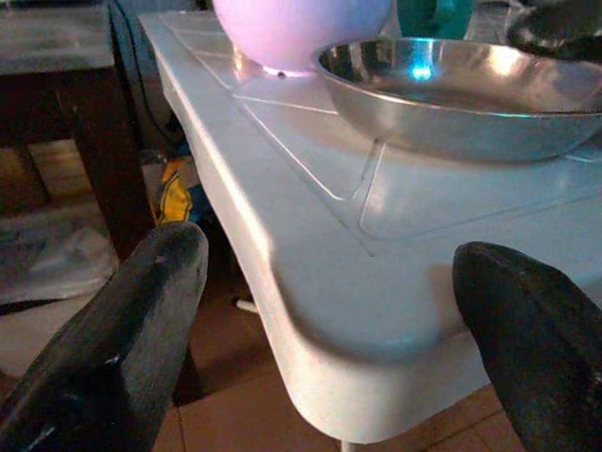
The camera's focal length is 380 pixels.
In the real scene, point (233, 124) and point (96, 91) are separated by 11.2 in, point to point.
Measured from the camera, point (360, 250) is 4.5 in away.
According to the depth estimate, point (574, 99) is 8.0 in from the camera.
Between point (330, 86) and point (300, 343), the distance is 5.3 in.
